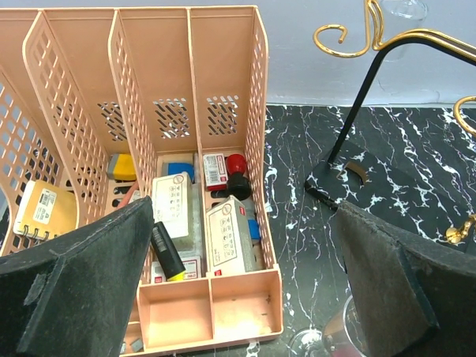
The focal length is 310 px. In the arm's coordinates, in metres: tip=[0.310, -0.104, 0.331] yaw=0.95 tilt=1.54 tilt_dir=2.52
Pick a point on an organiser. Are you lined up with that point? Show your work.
Organiser: at (160, 84)
Going straight down, the gripper lands at: (227, 334)
Offset right in the picture ≈ -0.113 m
Offset up in the picture ≈ 0.285 m
Picture right, in the arm's axes = (cos(yaw), sin(yaw)) = (cos(0.95), sin(0.95)) = (0.582, 0.813)
Picture up, in the arm's axes = (-sin(yaw), cos(yaw)) = (-0.813, 0.582)
Move = offset right × picture right + offset up × picture up = -0.113 × (0.582, 0.813) + 0.285 × (-0.813, 0.582) = (-0.297, 0.074) m
Target = tip + move = (0.310, -0.104) + (-0.297, 0.074) = (0.013, -0.030) m
Distance to move = √((-0.297)² + 0.074²) = 0.306 m
Lined up (within 0.02 m)? 0.306 ≥ 0.02, so no
